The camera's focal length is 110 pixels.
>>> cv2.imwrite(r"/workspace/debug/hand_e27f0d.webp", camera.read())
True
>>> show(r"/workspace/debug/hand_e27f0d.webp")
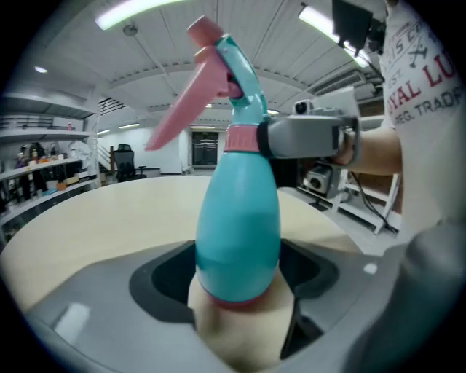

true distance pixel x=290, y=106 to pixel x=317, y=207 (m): 3.58
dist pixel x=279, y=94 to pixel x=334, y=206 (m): 3.40
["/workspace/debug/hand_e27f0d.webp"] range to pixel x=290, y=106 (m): 3.21
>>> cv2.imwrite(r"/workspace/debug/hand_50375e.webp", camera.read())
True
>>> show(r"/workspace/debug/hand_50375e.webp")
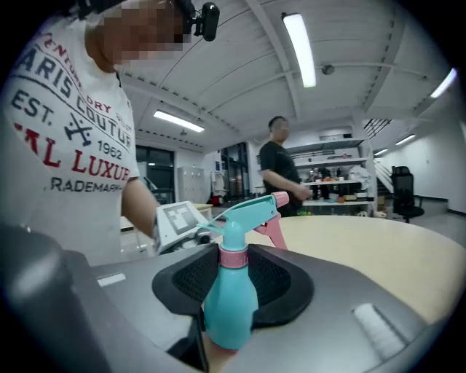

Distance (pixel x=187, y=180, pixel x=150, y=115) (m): 2.18
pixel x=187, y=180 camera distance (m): 3.46
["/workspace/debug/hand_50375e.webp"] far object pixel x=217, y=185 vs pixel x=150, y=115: pixel x=217, y=185
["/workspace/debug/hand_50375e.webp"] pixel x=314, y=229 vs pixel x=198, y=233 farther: pixel x=314, y=229
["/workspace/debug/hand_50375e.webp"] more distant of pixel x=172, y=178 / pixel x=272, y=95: pixel x=172, y=178
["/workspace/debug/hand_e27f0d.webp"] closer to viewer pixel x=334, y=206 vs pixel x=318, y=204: pixel x=334, y=206
